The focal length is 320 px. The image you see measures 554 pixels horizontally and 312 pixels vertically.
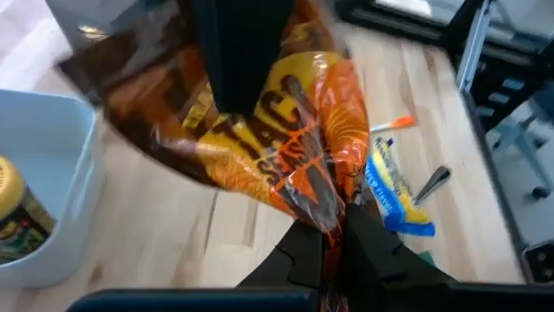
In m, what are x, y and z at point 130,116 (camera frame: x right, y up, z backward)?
(-0.042, 0.011, -0.095)

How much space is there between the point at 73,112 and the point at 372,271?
29.6 cm

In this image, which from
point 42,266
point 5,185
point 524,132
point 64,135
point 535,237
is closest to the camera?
point 5,185

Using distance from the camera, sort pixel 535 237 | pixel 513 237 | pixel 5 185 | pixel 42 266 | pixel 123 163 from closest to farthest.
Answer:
pixel 5 185 → pixel 42 266 → pixel 123 163 → pixel 513 237 → pixel 535 237

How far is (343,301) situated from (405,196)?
0.27 m

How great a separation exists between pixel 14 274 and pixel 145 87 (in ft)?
0.67

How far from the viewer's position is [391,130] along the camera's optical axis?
452mm

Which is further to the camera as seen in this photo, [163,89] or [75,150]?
[75,150]

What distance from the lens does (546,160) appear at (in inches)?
70.68

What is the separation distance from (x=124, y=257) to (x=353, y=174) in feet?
0.86

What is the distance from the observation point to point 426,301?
40 mm

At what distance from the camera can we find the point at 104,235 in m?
0.30

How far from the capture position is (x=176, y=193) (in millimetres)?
334

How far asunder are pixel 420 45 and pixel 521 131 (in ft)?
4.66

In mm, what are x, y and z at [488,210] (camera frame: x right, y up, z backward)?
(277, -71, -404)

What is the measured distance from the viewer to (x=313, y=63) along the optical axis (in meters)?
0.10

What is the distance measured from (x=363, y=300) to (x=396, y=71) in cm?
53.4

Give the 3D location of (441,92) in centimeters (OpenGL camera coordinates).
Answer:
(27.8, 10.7, -53.1)

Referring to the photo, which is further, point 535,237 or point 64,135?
point 535,237

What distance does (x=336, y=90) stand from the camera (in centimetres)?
10.3

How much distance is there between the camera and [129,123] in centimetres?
9.5

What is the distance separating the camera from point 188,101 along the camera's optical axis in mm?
98

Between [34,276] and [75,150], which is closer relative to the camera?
[34,276]
